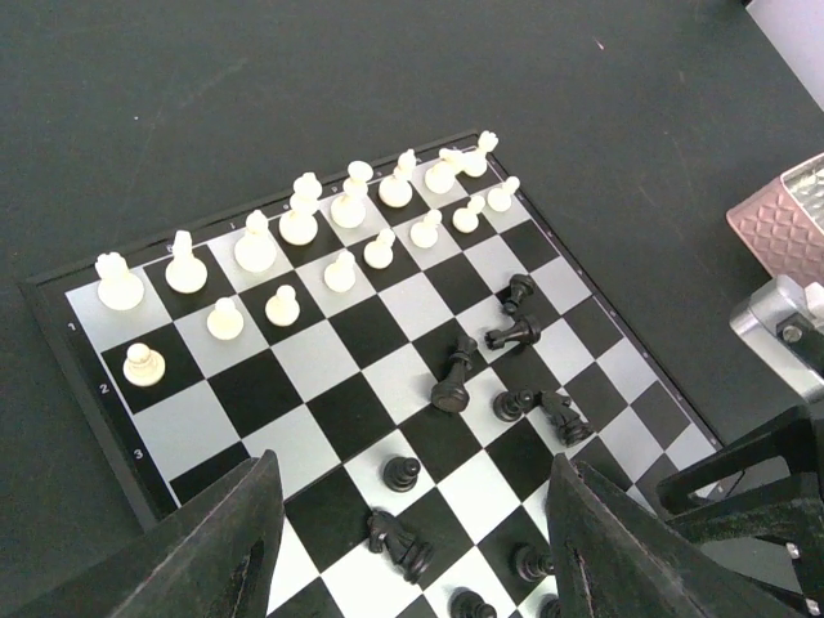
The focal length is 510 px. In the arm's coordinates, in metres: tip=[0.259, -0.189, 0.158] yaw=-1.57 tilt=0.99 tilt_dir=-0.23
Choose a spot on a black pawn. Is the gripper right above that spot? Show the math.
Black pawn: at (402, 470)
Going straight down, the gripper lands at: (307, 541)
Error right in the image ≈ 0.034 m
Error up in the image ≈ 0.028 m
Image right, in the arm's axes = (cos(yaw), sin(yaw)) = (cos(-1.57), sin(-1.57)) = (0.001, -1.000)
Image up, in the arm's axes = (-sin(yaw), cos(yaw)) = (1.000, 0.001)
Move = error right × image right + error up × image up = 0.034 × (0.001, -1.000) + 0.028 × (1.000, 0.001) = (0.028, -0.034) m
New position = tip + move = (0.259, -0.189) + (0.028, -0.034) = (0.287, -0.223) m
Distance to move = √(0.028² + (-0.034)²) = 0.044 m
Lined up (within 0.02 m)? 0.044 ≥ 0.02, so no
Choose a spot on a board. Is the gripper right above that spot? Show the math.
Board: at (327, 392)
Going straight down, the gripper lands at: (307, 541)
Error right in the image ≈ 0.001 m
Error up in the image ≈ 0.064 m
Image right, in the arm's axes = (cos(yaw), sin(yaw)) = (cos(-1.57), sin(-1.57)) = (0.001, -1.000)
Image up, in the arm's axes = (-sin(yaw), cos(yaw)) = (1.000, 0.001)
Move = error right × image right + error up × image up = 0.001 × (0.001, -1.000) + 0.064 × (1.000, 0.001) = (0.064, -0.001) m
New position = tip + move = (0.259, -0.189) + (0.064, -0.001) = (0.323, -0.190) m
Distance to move = √(0.064² + (-0.001)²) = 0.064 m
Lined up (within 0.02 m)? 0.064 ≥ 0.02, so no
